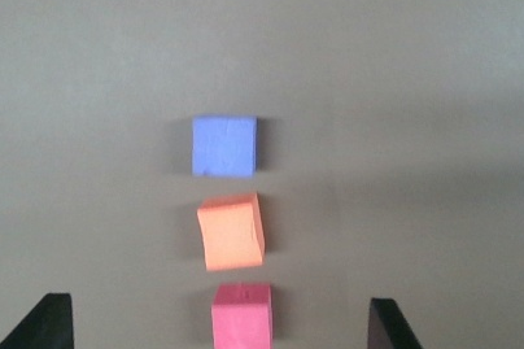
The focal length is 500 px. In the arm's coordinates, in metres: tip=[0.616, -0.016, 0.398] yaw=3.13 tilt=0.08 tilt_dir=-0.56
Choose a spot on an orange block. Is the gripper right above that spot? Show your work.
Orange block: at (231, 232)
Going straight down, the gripper lands at: (268, 173)
Error right in the picture ≈ -0.037 m
Error up in the picture ≈ -0.053 m
Picture right, in the arm's axes = (cos(yaw), sin(yaw)) = (cos(3.13), sin(3.13)) = (-1.000, 0.012)
Picture up, in the arm's axes = (-sin(yaw), cos(yaw)) = (-0.012, -1.000)
Move = error right × picture right + error up × picture up = -0.037 × (-1.000, 0.012) + (-0.053) × (-0.012, -1.000) = (0.038, 0.053) m
Goal = tip + move = (0.616, -0.016) + (0.038, 0.053) = (0.654, 0.037) m
Distance to move = √(0.038² + 0.053²) = 0.065 m
Lined up (within 0.02 m)? 0.065 ≥ 0.02, so no
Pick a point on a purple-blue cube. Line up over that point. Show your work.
Purple-blue cube: at (223, 147)
Going straight down, the gripper lands at: (268, 173)
Error right in the picture ≈ -0.042 m
Error up in the picture ≈ 0.036 m
Picture right, in the arm's axes = (cos(yaw), sin(yaw)) = (cos(3.13), sin(3.13)) = (-1.000, 0.012)
Picture up, in the arm's axes = (-sin(yaw), cos(yaw)) = (-0.012, -1.000)
Move = error right × picture right + error up × picture up = -0.042 × (-1.000, 0.012) + 0.036 × (-0.012, -1.000) = (0.042, -0.037) m
Goal = tip + move = (0.616, -0.016) + (0.042, -0.037) = (0.658, -0.053) m
Distance to move = √(0.042² + (-0.037)²) = 0.056 m
Lined up before moving (within 0.02 m)? 0.056 ≥ 0.02, so no
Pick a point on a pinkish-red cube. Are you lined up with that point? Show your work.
Pinkish-red cube: at (241, 319)
Going straight down, the gripper lands at: (268, 173)
Error right in the picture ≈ -0.029 m
Error up in the picture ≈ -0.146 m
Picture right, in the arm's axes = (cos(yaw), sin(yaw)) = (cos(3.13), sin(3.13)) = (-1.000, 0.012)
Picture up, in the arm's axes = (-sin(yaw), cos(yaw)) = (-0.012, -1.000)
Move = error right × picture right + error up × picture up = -0.029 × (-1.000, 0.012) + (-0.146) × (-0.012, -1.000) = (0.031, 0.146) m
Goal = tip + move = (0.616, -0.016) + (0.031, 0.146) = (0.647, 0.130) m
Distance to move = √(0.031² + 0.146²) = 0.149 m
Lined up (within 0.02 m)? 0.149 ≥ 0.02, so no
